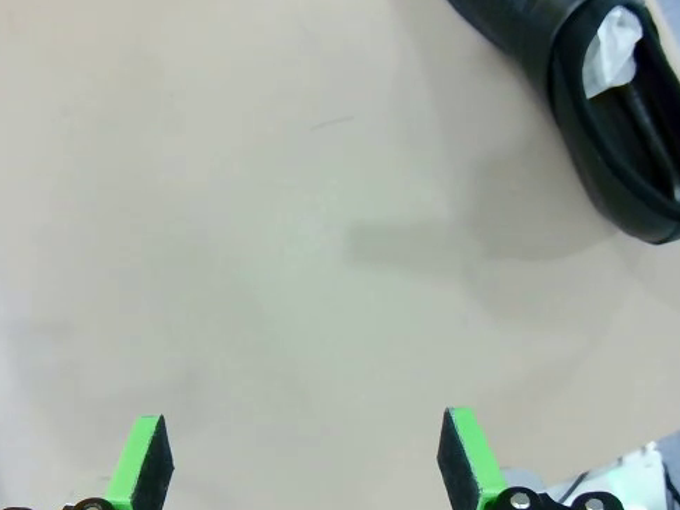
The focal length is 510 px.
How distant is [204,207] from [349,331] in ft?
0.423

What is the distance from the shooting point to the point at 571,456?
33.0cm

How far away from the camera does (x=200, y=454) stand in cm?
37.7

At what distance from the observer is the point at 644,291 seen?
0.300 m

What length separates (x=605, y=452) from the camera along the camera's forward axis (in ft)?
1.066

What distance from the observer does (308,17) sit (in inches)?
11.86

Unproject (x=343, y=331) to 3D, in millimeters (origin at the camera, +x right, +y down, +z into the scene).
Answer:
(3, 51, 338)

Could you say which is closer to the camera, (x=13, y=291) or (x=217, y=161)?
(x=217, y=161)

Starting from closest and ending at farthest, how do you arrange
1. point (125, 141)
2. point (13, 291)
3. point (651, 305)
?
point (651, 305) < point (125, 141) < point (13, 291)

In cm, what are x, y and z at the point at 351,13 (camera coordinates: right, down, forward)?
(1.0, -15.3, 29.7)

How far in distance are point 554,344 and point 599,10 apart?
21.3 centimetres

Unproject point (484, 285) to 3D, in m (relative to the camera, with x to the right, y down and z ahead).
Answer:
(0.093, 0.019, 0.317)

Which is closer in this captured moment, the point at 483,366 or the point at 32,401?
the point at 483,366

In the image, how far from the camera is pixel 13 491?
0.434 m

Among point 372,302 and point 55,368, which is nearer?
point 372,302

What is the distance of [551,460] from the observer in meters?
0.332

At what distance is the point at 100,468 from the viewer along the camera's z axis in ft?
1.312

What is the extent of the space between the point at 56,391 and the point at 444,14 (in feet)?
1.408

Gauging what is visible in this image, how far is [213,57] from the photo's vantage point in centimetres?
31.6

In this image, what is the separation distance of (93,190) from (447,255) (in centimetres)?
25.8

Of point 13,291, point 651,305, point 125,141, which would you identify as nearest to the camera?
point 651,305

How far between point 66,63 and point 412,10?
256mm

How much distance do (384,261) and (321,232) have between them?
0.146 ft
